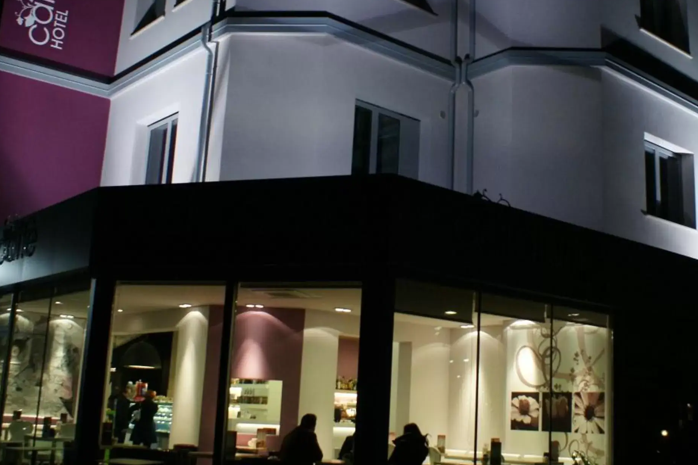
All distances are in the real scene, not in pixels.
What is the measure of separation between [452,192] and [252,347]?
3.36 meters

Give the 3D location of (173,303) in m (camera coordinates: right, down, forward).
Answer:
(-2.40, 0.97, 12.70)

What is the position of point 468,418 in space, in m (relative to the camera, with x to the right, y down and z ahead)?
(1.60, 2.48, 12.15)

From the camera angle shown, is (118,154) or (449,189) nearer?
(449,189)

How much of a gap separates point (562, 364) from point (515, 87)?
451cm

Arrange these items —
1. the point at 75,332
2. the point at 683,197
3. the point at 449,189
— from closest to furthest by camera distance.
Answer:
1. the point at 449,189
2. the point at 75,332
3. the point at 683,197

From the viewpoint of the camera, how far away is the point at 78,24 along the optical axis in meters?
17.2

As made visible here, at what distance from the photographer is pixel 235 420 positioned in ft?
38.6

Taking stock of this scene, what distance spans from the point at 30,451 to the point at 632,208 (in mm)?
9917

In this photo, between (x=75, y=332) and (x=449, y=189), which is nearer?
(x=449, y=189)

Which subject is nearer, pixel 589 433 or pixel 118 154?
pixel 589 433

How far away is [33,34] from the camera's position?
1696 cm

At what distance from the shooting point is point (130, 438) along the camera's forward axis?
1266 cm

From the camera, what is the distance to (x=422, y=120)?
14.9 metres

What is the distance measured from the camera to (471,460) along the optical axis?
39.4ft

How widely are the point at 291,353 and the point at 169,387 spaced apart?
1.83 meters

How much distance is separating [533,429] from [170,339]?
520 cm

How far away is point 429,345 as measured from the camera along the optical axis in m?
11.5

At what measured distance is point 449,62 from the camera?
15.1m

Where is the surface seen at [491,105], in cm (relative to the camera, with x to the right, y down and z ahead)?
(236, -210, 1484)

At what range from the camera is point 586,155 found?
14125 mm

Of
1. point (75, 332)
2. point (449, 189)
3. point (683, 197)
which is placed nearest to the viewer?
point (449, 189)

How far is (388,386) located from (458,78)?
6284 millimetres
